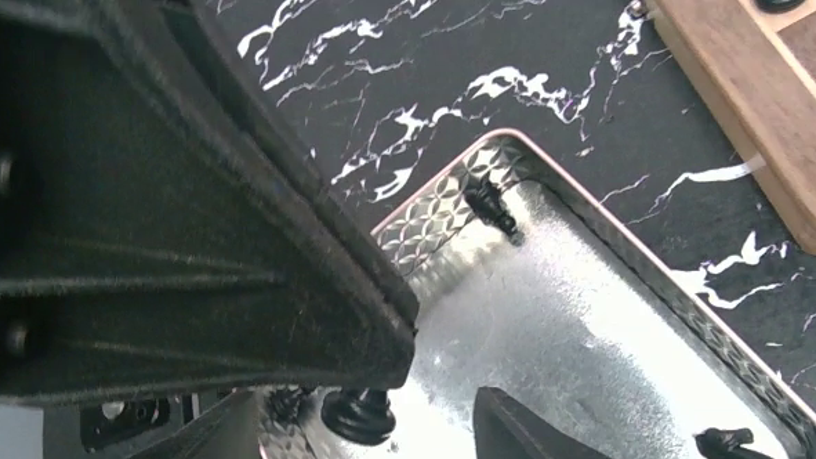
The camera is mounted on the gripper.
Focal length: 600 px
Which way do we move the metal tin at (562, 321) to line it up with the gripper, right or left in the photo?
Left

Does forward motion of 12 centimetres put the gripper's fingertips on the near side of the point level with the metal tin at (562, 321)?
No

